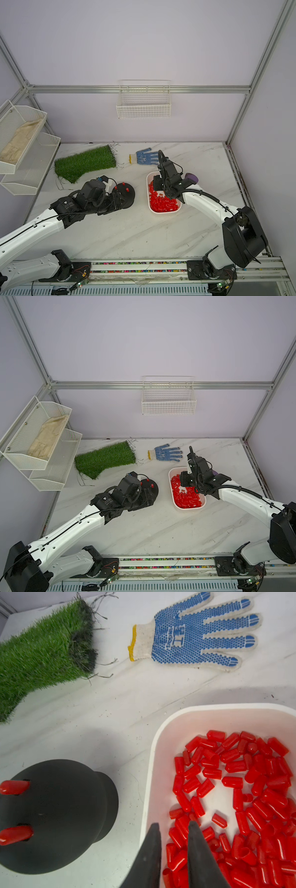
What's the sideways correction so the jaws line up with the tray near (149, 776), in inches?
1.0 left
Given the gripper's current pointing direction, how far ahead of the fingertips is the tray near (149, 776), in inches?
3.1
